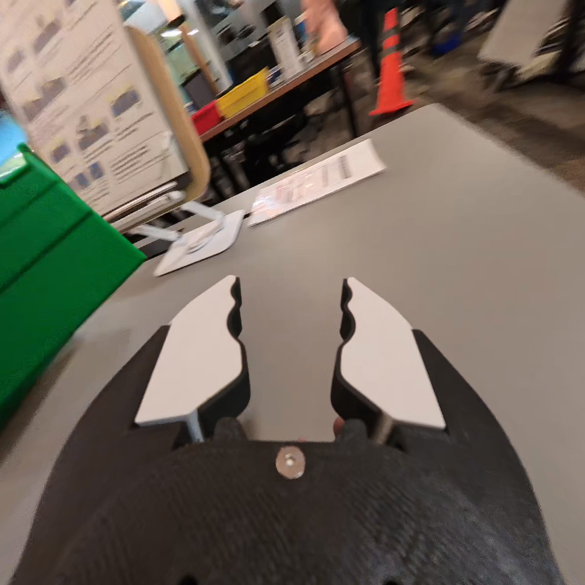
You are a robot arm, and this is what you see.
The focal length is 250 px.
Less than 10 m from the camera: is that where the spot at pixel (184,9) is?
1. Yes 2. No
1
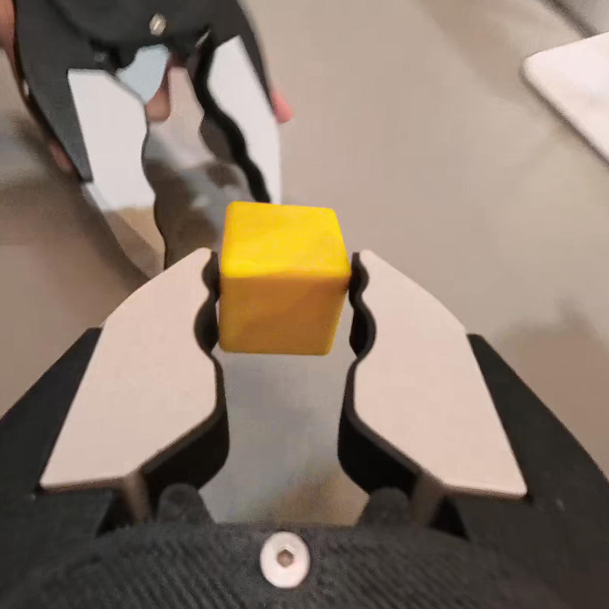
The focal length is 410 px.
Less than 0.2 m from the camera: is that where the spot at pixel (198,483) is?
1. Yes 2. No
1
